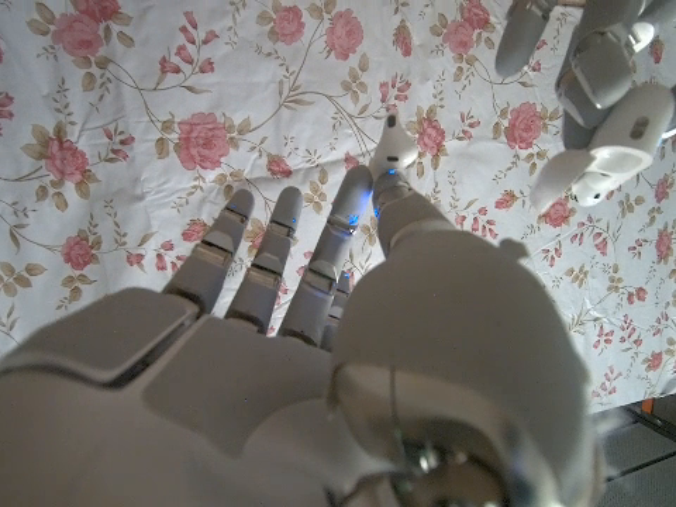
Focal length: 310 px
the spot at pixel x=469, y=86 distance from viewpoint:
582 millimeters
the spot at pixel x=321, y=266 distance from viewpoint:
144 millimeters
the spot at pixel x=544, y=216 distance from viewpoint:
668 millimeters
